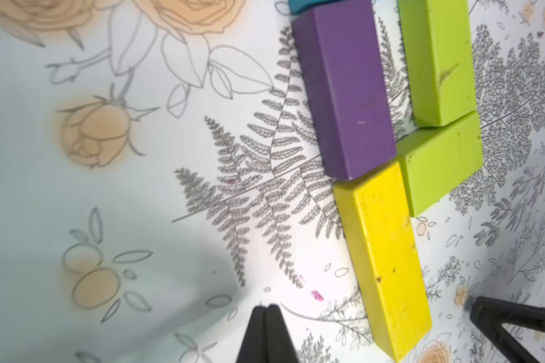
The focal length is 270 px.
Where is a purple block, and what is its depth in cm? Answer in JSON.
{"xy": [336, 36], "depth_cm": 9.6}
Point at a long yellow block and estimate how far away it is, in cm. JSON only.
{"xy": [371, 199], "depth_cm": 11.2}
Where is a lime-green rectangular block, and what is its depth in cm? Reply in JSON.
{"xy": [435, 4], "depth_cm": 11.7}
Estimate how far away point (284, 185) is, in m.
0.109
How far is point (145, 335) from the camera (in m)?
0.090
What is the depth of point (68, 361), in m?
0.081
